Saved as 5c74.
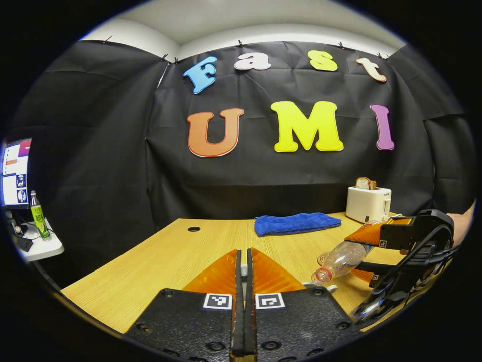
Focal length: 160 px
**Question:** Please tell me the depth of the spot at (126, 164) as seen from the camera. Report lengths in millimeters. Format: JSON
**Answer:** {"answer_mm": 589}

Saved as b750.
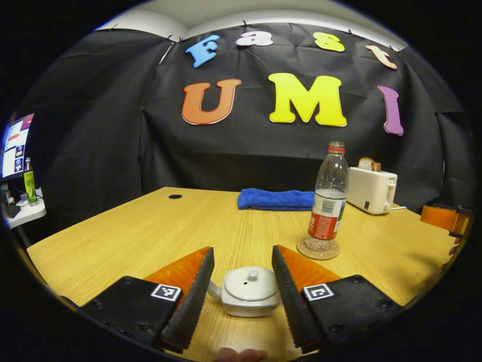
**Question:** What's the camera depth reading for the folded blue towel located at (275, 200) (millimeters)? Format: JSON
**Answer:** {"answer_mm": 489}

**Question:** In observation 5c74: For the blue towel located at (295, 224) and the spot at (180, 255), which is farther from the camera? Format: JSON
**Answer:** {"answer": "blue towel located at (295, 224)"}

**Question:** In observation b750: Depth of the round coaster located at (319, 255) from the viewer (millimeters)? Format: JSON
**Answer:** {"answer_mm": 232}

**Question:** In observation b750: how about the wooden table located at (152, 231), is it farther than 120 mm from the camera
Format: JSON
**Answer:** {"answer": true}

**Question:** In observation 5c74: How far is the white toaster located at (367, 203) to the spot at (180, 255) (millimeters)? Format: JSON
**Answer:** {"answer_mm": 686}

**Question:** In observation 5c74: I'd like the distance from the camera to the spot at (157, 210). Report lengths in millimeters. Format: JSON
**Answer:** {"answer_mm": 713}

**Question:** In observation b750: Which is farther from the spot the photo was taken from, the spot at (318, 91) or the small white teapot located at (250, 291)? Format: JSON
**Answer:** {"answer": "spot at (318, 91)"}

